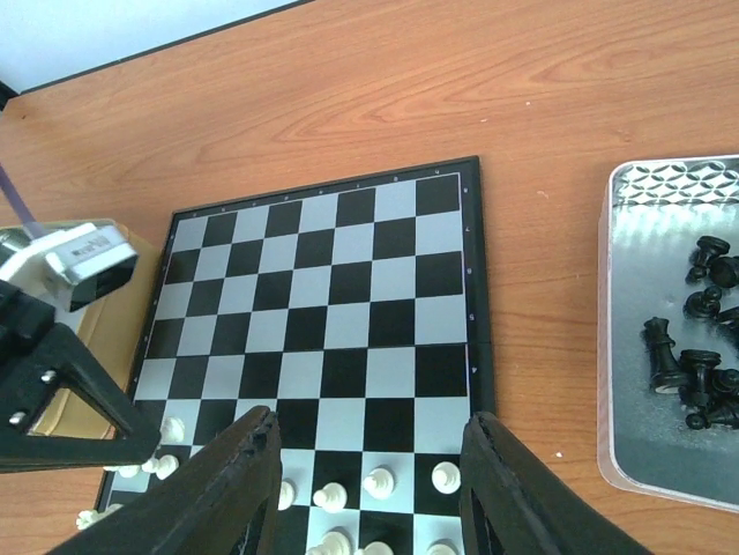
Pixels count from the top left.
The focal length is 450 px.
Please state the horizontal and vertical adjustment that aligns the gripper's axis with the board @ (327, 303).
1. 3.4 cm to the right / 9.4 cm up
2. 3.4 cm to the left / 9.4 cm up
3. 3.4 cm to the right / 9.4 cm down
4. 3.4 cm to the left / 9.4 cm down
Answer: 4
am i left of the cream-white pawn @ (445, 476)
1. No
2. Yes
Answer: 2
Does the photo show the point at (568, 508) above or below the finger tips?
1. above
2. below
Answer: 2
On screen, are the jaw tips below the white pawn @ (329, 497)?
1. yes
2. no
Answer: 2
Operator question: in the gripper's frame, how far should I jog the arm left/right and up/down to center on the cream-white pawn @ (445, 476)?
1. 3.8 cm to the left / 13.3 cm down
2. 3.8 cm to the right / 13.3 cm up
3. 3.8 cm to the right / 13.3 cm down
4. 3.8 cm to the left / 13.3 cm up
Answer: 3
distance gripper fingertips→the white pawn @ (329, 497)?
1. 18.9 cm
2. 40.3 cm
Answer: 1
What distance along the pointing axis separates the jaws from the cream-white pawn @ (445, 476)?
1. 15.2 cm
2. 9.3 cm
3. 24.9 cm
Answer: 2
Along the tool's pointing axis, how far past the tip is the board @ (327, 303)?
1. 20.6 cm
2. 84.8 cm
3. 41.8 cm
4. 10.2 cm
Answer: 1
